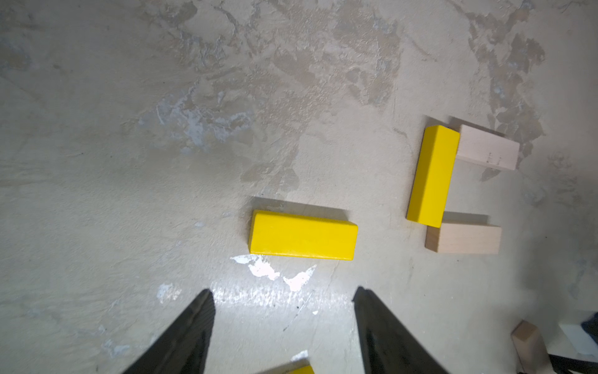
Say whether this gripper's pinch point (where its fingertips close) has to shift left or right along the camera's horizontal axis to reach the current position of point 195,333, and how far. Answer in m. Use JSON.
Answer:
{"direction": "left", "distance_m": 0.034}

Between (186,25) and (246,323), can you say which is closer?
(186,25)

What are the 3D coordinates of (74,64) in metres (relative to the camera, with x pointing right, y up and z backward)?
(-0.142, 0.072, -0.137)

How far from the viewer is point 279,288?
7.24 inches

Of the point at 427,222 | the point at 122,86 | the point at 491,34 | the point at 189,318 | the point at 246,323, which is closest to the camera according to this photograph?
the point at 189,318

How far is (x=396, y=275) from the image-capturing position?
21.7 cm

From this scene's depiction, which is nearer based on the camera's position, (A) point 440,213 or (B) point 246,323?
(B) point 246,323

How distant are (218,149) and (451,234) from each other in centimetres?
24.1

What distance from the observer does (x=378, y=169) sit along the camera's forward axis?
204 millimetres

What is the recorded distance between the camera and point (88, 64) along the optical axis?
0.14 m

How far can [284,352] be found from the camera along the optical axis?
0.617ft

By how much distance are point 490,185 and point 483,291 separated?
120 millimetres

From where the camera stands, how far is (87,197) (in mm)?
143

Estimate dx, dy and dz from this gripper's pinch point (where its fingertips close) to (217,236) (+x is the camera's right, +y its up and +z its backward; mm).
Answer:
(-59, 10, -72)

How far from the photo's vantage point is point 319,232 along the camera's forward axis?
17.4 centimetres

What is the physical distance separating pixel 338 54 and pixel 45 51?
0.21m

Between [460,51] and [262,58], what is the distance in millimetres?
214

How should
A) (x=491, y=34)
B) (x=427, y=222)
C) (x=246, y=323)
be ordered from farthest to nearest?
(x=491, y=34) > (x=427, y=222) > (x=246, y=323)

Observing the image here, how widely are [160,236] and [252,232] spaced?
0.07 m

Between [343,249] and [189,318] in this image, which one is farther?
[343,249]

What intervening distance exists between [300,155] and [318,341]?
164mm

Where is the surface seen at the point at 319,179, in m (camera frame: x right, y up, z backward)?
(0.025, 0.002, -0.188)

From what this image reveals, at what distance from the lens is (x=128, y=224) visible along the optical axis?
0.492ft

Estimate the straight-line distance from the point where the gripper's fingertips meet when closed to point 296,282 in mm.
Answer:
99

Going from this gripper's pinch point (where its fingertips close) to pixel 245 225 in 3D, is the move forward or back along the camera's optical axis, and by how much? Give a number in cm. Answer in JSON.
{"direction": "forward", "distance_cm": 7.8}

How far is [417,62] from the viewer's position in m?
0.21

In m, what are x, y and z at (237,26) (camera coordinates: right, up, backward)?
(-0.041, 0.113, -0.163)
